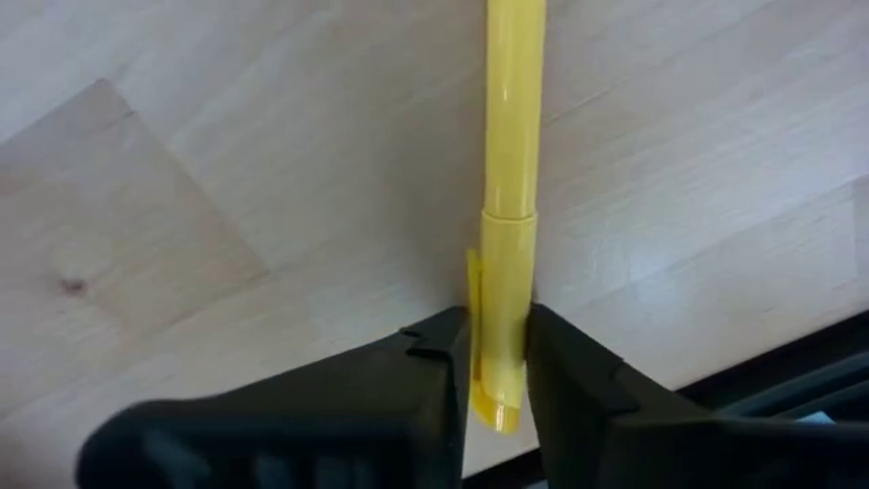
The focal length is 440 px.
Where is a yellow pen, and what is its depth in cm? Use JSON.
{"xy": [515, 124], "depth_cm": 8.6}
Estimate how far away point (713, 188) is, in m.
0.101
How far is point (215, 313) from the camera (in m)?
0.109
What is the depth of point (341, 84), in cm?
8.8
